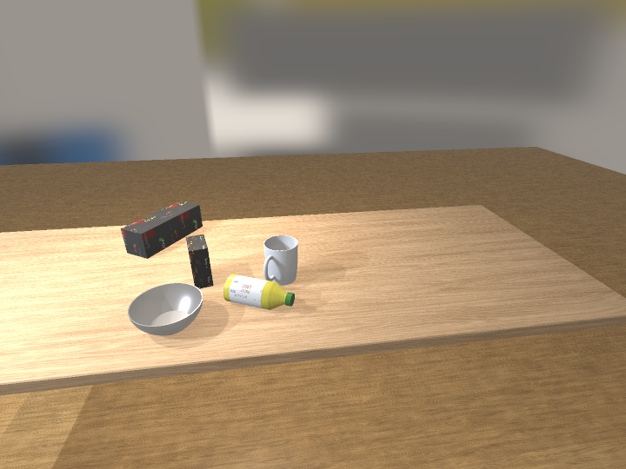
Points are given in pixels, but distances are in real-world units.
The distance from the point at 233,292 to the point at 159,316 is 174 millimeters.
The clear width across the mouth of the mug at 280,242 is 84 millimeters.
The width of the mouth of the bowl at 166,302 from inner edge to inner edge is 146 millimeters.
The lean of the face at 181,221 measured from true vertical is 0°.
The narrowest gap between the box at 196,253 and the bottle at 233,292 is 71 millimeters.
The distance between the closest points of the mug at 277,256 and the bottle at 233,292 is 18 millimeters.
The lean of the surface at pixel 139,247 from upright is 0°.
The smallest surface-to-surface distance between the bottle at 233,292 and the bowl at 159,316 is 49 millimeters.
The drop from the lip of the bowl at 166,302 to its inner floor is 54 millimeters.
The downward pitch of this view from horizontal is 27°.
